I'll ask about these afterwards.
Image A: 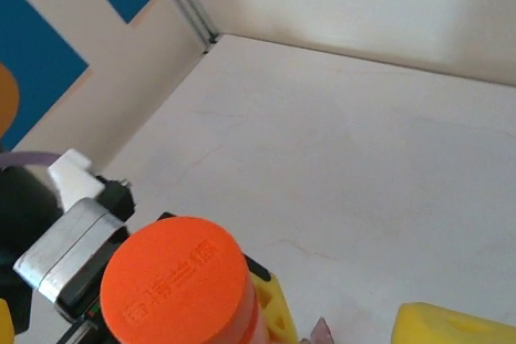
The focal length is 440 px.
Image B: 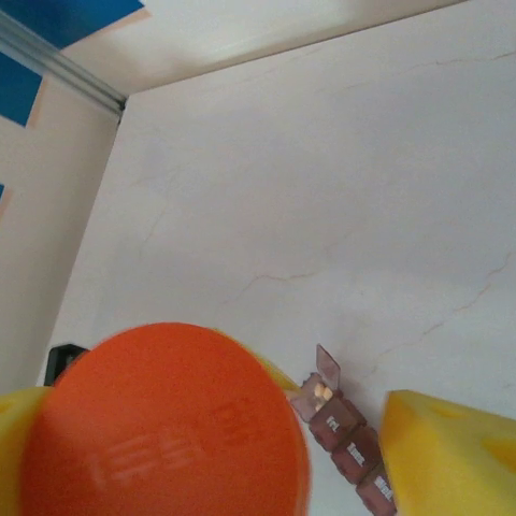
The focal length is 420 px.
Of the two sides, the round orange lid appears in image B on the left.
